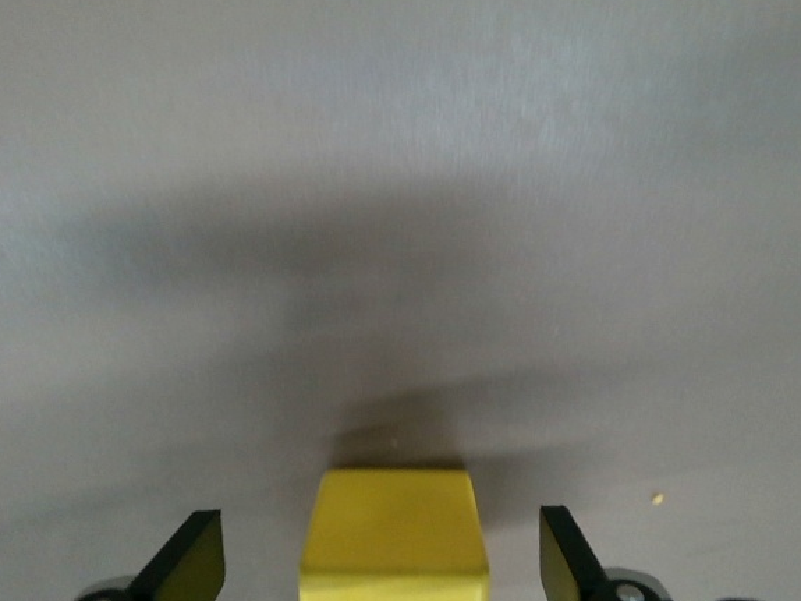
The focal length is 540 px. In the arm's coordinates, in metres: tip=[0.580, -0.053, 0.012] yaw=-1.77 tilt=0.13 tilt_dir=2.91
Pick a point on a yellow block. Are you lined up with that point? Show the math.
Yellow block: at (393, 559)
Going straight down, the gripper lands at: (381, 517)
Offset right in the image ≈ 0.004 m
Offset up in the image ≈ 0.002 m
Image right, in the arm's axes = (cos(yaw), sin(yaw)) = (cos(-1.77), sin(-1.77)) = (-0.198, -0.980)
Image up, in the arm's axes = (-sin(yaw), cos(yaw)) = (0.980, -0.198)
Move = offset right * image right + offset up * image up = 0.004 * (-0.198, -0.980) + 0.002 * (0.980, -0.198) = (0.001, -0.004) m
New position = tip + move = (0.580, -0.053) + (0.001, -0.004) = (0.581, -0.057) m
Length of the move = sqrt(0.001^2 + (-0.004)^2) = 0.004 m
Lined up (within 0.02 m)? 0.004 < 0.02, so yes
